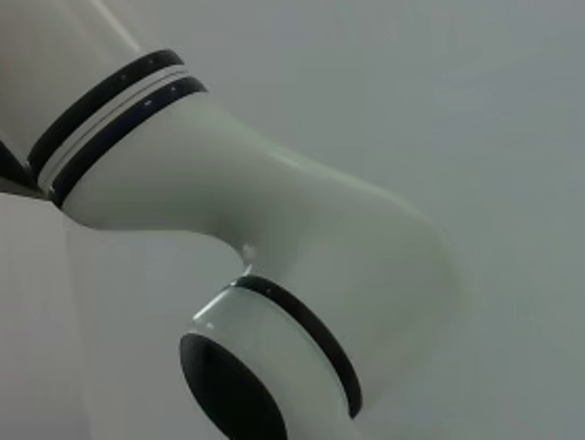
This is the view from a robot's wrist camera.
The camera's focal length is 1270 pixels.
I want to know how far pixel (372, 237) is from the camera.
51.9cm
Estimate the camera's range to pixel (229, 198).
50.8cm
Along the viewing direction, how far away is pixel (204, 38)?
84.4cm
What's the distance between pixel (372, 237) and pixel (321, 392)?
6.6cm
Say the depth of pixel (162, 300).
84.0cm
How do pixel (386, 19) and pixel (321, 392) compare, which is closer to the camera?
pixel (321, 392)
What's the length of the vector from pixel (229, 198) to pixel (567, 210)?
34.5cm
